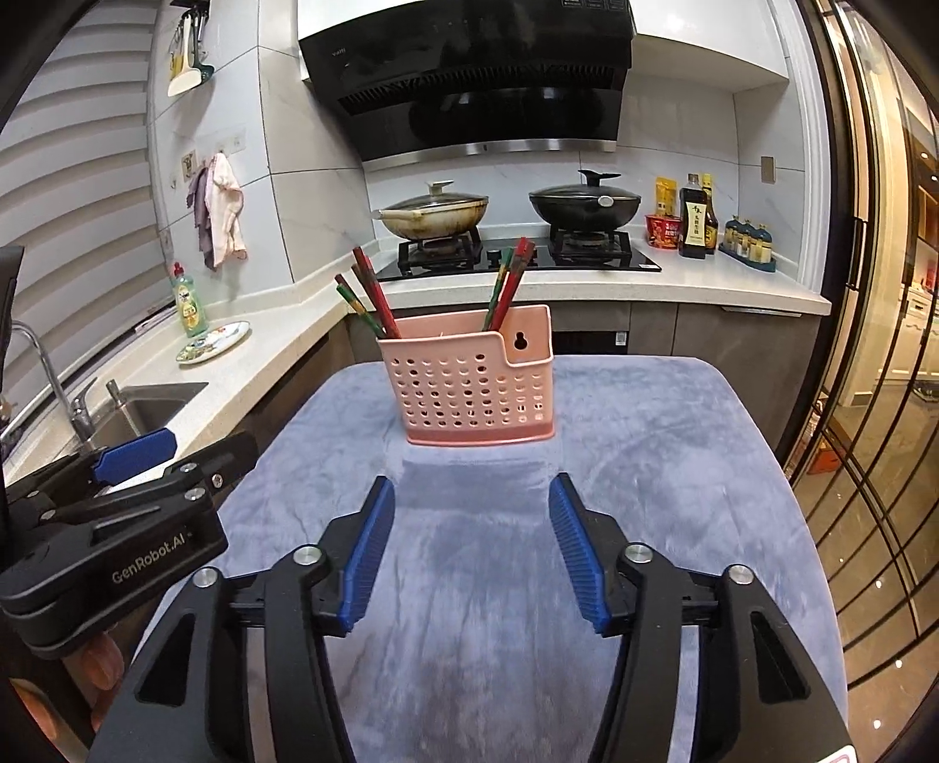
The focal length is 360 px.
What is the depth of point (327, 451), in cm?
45.7
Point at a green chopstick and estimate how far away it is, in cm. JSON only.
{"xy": [493, 300], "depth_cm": 38.7}
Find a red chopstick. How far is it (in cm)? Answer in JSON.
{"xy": [367, 274], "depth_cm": 33.1}
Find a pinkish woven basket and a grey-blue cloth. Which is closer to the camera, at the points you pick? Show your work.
Pinkish woven basket: pixel (468, 385), depth: about 39.0 cm
Grey-blue cloth: pixel (474, 655), depth: about 22.5 cm
Compare the depths: 22.5 < 39.0
Answer: grey-blue cloth
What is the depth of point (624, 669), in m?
0.05
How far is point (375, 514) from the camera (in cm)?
10.0
